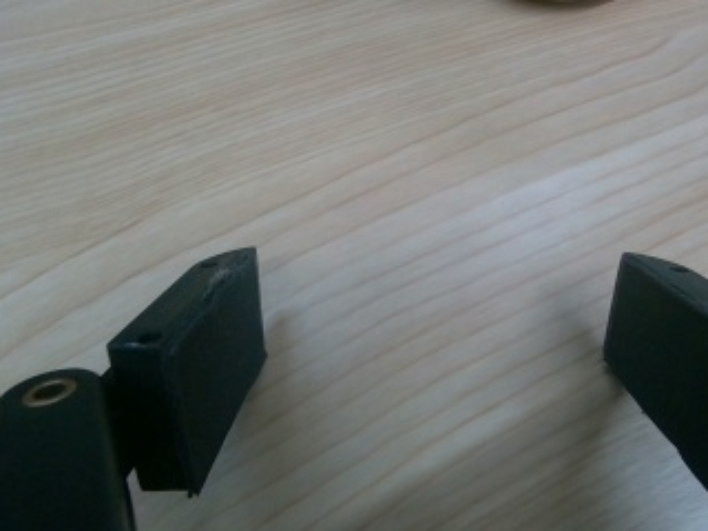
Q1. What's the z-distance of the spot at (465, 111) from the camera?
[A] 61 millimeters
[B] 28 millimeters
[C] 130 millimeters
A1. C

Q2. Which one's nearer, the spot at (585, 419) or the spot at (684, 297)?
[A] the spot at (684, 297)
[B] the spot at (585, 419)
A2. A

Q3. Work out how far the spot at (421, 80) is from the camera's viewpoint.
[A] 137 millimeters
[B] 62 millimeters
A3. A

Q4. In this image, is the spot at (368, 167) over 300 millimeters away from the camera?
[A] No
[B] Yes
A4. A

